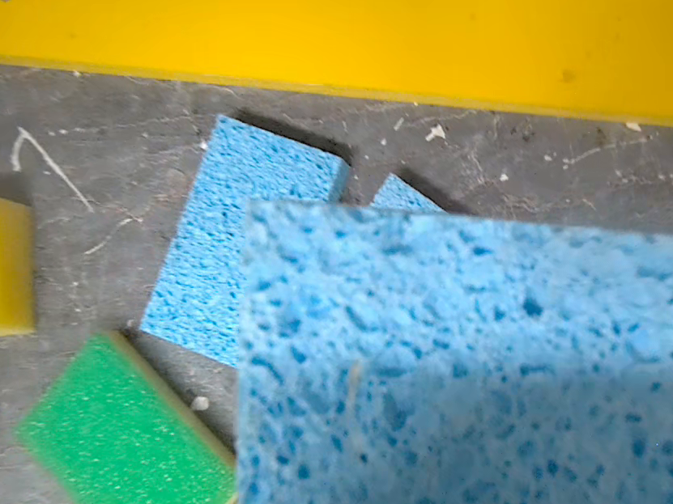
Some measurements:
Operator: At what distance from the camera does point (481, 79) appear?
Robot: Around 30.0 cm.
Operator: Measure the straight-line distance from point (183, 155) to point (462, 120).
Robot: Straight line: 16.7 cm.
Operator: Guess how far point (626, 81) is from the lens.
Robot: The camera is 27.4 cm from point (626, 81).
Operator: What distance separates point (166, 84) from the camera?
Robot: Around 37.1 cm.
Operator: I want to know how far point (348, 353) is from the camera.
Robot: Close to 7.1 cm.
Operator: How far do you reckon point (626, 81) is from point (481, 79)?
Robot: Straight line: 7.9 cm.
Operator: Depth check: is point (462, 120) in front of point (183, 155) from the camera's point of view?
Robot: yes
